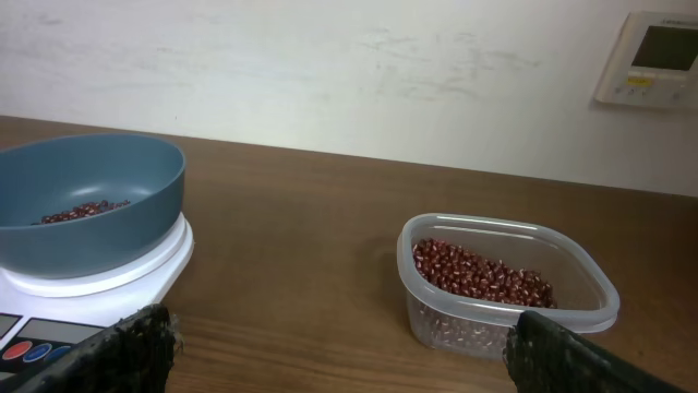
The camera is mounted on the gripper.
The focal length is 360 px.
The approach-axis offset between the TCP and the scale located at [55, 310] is 13.3 centimetres.
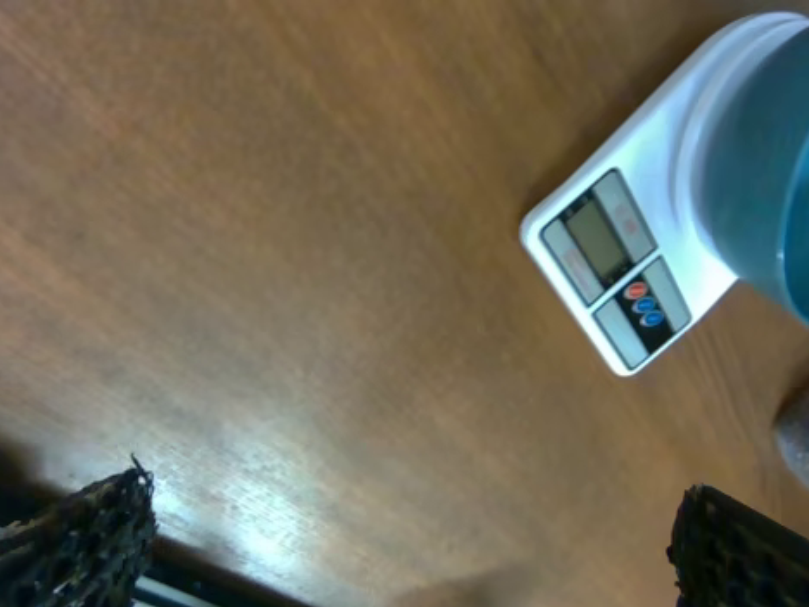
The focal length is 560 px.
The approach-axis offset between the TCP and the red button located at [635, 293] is 25.0 centimetres.
